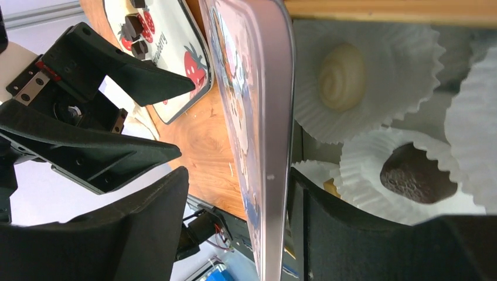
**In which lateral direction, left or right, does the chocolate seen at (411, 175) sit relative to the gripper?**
Right

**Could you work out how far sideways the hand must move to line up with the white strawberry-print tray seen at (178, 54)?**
Left 8.6cm

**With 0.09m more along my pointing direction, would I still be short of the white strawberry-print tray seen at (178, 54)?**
Yes

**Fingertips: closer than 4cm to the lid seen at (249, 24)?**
No

